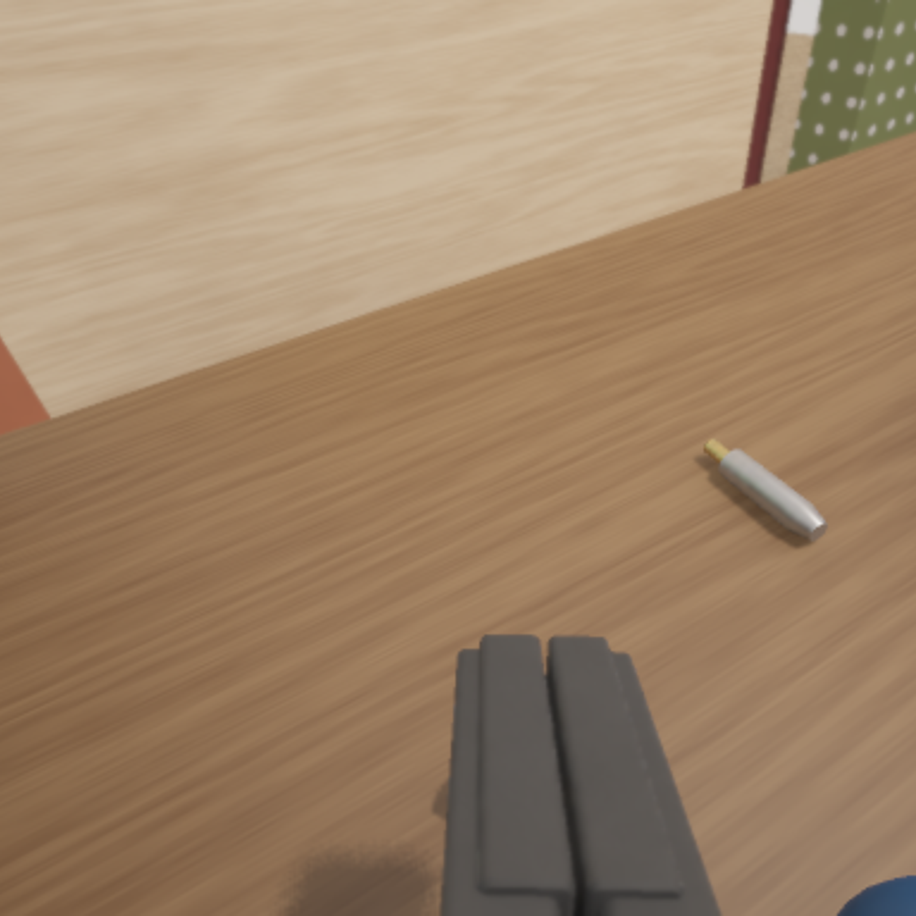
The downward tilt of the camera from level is 40 deg.
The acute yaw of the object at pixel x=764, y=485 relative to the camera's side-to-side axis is 66 deg.
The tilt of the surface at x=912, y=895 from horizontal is 54 deg.
